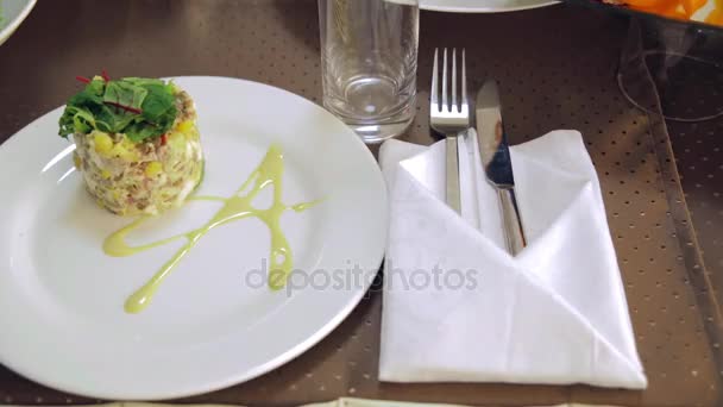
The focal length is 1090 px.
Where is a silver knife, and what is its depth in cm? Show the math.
Location: (498, 162)
Opposite edges: (483, 85), (516, 252)
Span in the image = sqrt((516 - 483)**2 + (252 - 85)**2) = 170 px
Actual span ~ 11.8 cm
Depth = focal length * actual span / span in the image = 1090 * 11.8 / 170 = 75.7 cm
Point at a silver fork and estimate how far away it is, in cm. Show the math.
Location: (450, 119)
Opposite edges: (445, 48), (457, 212)
Span in the image = sqrt((457 - 445)**2 + (212 - 48)**2) = 164 px
Actual span ~ 11.8 cm
Depth = focal length * actual span / span in the image = 1090 * 11.8 / 164 = 78.4 cm
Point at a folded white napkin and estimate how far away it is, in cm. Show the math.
Location: (494, 286)
Opposite edges: (379, 160), (646, 383)
Span in the image = sqrt((646 - 379)**2 + (383 - 160)**2) = 348 px
Actual span ~ 21.2 cm
Depth = focal length * actual span / span in the image = 1090 * 21.2 / 348 = 66.4 cm
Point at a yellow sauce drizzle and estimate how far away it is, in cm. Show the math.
Location: (222, 217)
Opposite edges: (108, 255), (318, 202)
Span in the image = sqrt((318 - 108)**2 + (255 - 202)**2) = 217 px
Actual span ~ 14.5 cm
Depth = focal length * actual span / span in the image = 1090 * 14.5 / 217 = 72.8 cm
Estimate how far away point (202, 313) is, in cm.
68.6
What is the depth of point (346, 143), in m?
0.764
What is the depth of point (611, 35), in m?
0.894
